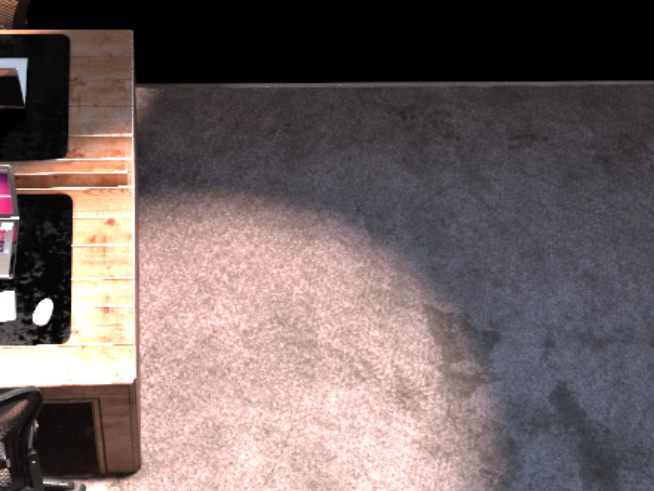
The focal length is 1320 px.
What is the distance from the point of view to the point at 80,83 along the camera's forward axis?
5443 millimetres

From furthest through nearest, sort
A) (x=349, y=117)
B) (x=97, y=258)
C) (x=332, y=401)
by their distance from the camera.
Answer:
(x=349, y=117), (x=332, y=401), (x=97, y=258)

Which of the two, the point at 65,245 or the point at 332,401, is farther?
the point at 332,401

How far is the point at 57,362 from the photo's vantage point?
15.3 ft

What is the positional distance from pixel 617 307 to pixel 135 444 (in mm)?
2276

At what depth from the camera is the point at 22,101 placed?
524 cm

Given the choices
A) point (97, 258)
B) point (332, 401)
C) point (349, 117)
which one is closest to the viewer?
point (97, 258)

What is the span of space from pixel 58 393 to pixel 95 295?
0.40 metres

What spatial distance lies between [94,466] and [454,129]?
2.45 m

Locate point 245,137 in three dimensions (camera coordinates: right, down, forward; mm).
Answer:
(-392, -518, 6315)

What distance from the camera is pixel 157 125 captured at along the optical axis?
631 centimetres

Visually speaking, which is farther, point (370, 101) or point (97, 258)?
point (370, 101)

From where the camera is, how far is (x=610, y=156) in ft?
21.1

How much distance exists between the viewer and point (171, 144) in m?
6.25

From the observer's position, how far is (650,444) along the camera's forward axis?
552cm

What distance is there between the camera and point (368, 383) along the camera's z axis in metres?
5.58

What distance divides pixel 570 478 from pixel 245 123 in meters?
2.29

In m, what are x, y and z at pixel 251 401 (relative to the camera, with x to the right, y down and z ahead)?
(-0.32, 0.65, 5.48)

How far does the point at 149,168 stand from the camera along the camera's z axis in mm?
6152

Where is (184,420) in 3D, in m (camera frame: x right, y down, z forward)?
(-0.59, 0.72, 5.39)

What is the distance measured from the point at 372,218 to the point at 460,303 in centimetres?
59

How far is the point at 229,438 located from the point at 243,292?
0.72 meters

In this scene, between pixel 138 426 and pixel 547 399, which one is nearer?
pixel 138 426
